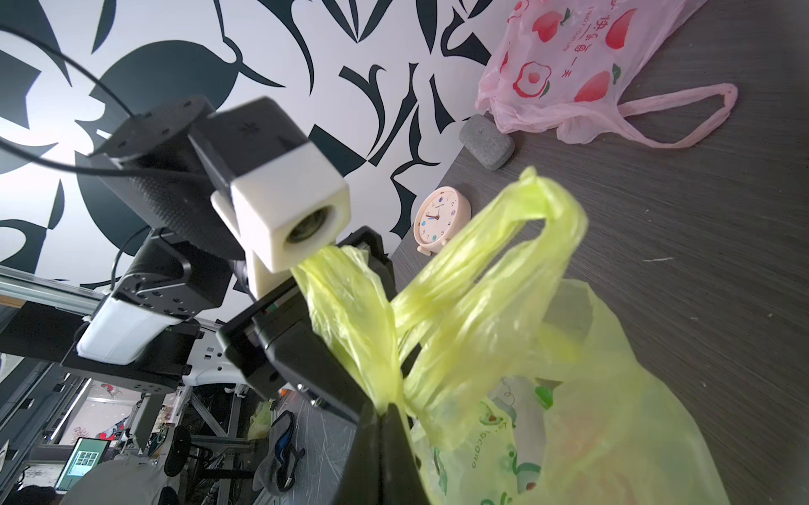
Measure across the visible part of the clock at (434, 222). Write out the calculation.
Actual size ≈ 12.6 cm
Opposite edges: (416, 240), (462, 195)
Size in the image = √((462 − 416)² + (240 − 195)²) = 64 px
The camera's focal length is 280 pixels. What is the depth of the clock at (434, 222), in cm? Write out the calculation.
Depth = focal length × actual size / size in the image = 280 × 12.6 / 64 = 55.1 cm
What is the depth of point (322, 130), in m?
0.59
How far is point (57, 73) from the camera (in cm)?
43.7
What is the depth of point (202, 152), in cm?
8.6
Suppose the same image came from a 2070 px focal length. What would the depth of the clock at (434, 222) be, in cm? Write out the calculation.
Depth = focal length × actual size / size in the image = 2070 × 12.6 / 64 = 407.5 cm
